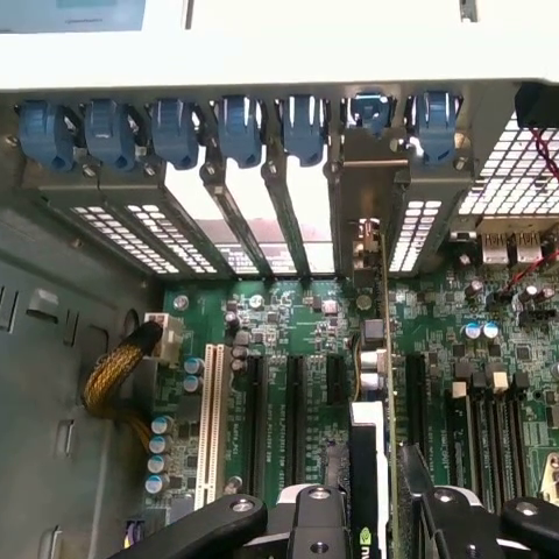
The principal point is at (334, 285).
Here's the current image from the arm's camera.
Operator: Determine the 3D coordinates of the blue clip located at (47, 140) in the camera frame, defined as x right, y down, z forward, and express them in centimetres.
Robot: (-8.8, -4.4, 13.8)
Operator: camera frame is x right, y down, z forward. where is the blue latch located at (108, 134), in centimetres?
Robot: (-6.8, -4.6, 13.8)
